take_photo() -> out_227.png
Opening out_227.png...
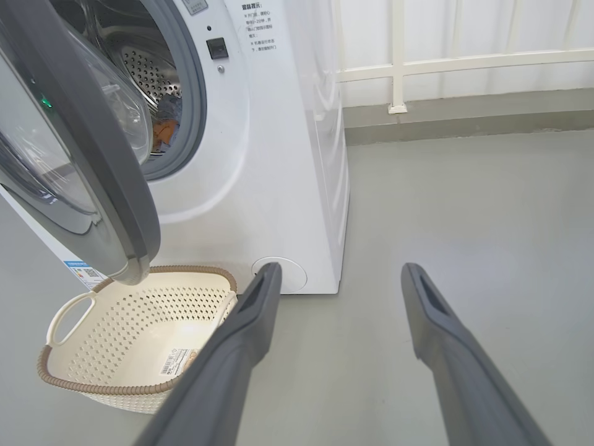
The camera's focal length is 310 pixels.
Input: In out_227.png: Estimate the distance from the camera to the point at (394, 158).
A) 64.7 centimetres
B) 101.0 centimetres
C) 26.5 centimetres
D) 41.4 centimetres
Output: B
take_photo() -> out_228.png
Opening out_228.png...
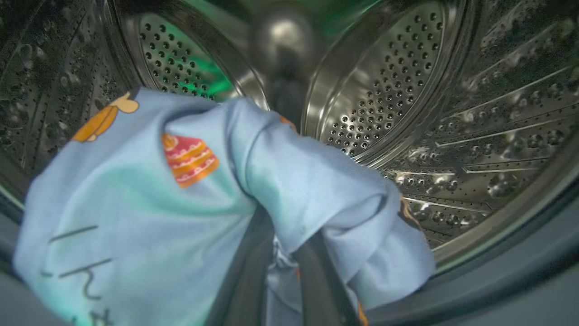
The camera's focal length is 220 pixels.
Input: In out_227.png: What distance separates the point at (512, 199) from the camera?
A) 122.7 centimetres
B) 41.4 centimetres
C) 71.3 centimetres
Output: C
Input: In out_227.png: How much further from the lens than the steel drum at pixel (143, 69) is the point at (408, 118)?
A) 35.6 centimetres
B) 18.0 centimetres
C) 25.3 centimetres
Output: A
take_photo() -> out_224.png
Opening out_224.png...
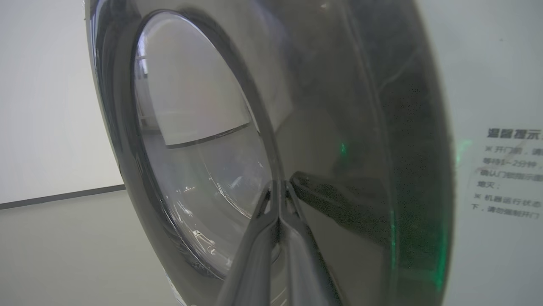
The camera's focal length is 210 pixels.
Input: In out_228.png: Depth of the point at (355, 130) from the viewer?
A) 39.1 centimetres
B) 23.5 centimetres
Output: A
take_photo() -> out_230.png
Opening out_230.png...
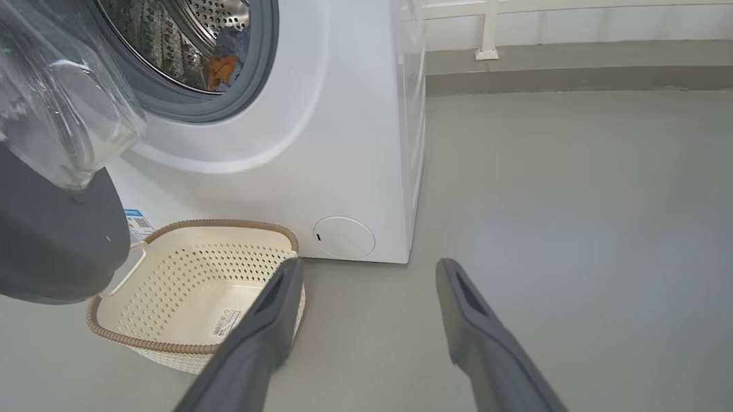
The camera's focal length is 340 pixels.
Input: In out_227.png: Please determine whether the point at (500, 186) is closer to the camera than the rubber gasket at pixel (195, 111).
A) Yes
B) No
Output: B
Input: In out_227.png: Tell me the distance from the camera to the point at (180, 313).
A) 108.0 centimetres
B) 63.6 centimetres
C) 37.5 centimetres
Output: B
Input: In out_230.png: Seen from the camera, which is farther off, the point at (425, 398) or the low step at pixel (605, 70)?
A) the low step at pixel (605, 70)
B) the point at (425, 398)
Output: A
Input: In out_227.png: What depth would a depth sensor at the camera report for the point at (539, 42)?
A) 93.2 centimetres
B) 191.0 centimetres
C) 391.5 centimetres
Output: A
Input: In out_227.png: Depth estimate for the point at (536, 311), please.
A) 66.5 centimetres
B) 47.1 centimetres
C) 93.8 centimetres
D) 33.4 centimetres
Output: B
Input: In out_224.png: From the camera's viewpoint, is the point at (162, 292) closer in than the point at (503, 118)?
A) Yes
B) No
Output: B
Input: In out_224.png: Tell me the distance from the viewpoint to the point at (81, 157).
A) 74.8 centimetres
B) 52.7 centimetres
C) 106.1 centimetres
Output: C
